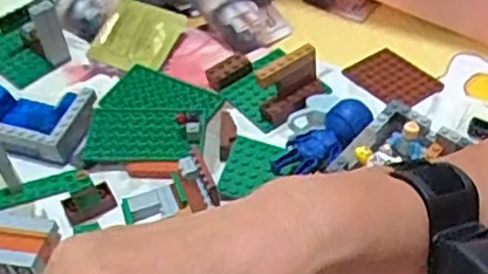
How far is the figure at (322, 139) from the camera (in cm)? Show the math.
Endpoints: (277, 175), (367, 106)
True size: about 7.6 cm
Size in pixels = sqrt((367 - 277)^2 + (175 - 106)^2) = 113 px
Focal length: about 690 px
Depth = focal length * true size / size in pixels = 690 * 7.6 / 113 = 46.4 cm
